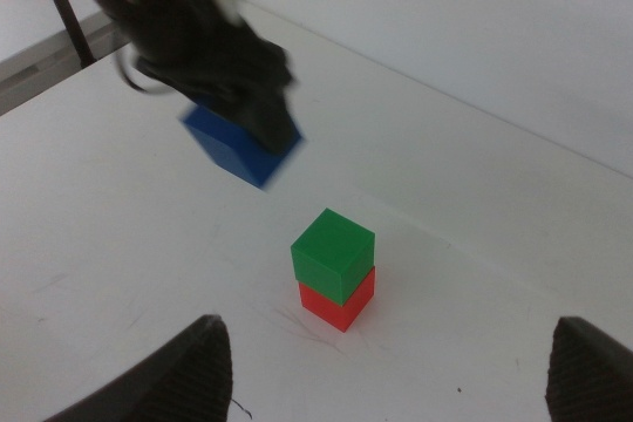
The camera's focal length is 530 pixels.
Quick one: depth of the green cube at pixel (334, 246)? Answer: Roughly 42.6 cm.
For alignment with the blue cube at pixel (238, 154), is a left correction of the hand required? Reply YES or NO. Answer: YES.
Quick one: lateral offset from the jaws to the green cube at pixel (334, 246)? Answer: 3.0 cm left.
